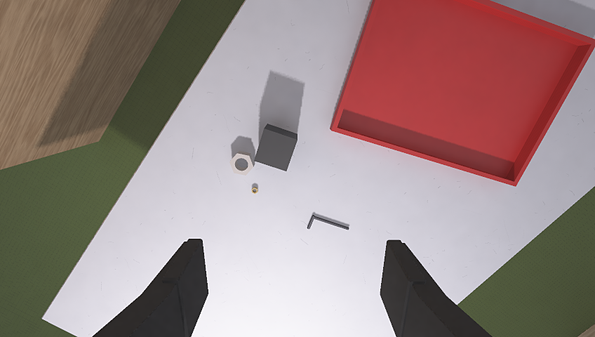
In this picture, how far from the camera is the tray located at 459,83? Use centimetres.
39.9 centimetres
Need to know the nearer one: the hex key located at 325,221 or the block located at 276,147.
The block
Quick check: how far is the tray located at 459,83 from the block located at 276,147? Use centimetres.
28.3 centimetres
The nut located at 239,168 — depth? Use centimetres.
42.7 centimetres
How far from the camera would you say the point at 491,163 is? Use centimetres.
43.5 centimetres
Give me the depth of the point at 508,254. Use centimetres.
48.8 centimetres
